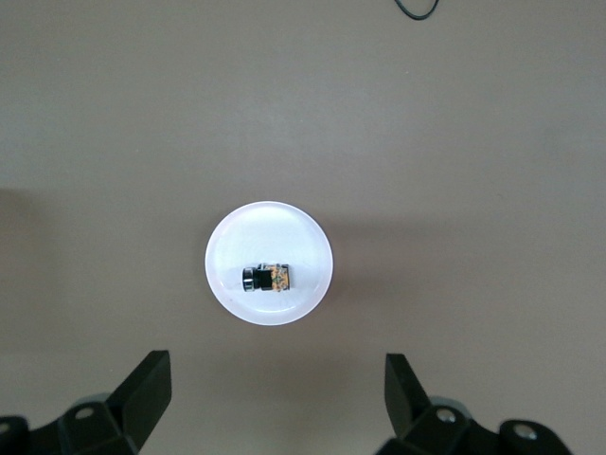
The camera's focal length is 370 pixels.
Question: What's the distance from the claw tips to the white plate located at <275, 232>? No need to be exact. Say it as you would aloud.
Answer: thirty-eight centimetres

